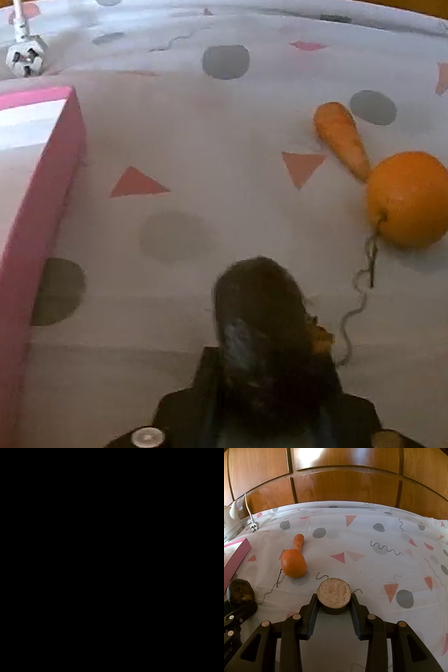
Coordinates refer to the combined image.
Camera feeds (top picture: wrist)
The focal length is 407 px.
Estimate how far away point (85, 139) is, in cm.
18.9
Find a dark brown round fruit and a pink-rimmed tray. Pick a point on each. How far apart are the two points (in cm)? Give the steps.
Dark brown round fruit: pixel (265, 324), depth ≈ 9.4 cm
Pink-rimmed tray: pixel (18, 258), depth ≈ 11.3 cm
Offset in the image plane ≈ 8.0 cm
Depth offset = 11.3 - 9.4 = 1.9 cm
Total distance = √(offset in the image plane² + depth offset²) = √(8.0² + 1.9²) = 8.2 cm
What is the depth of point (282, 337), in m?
0.094
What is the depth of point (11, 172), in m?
0.170
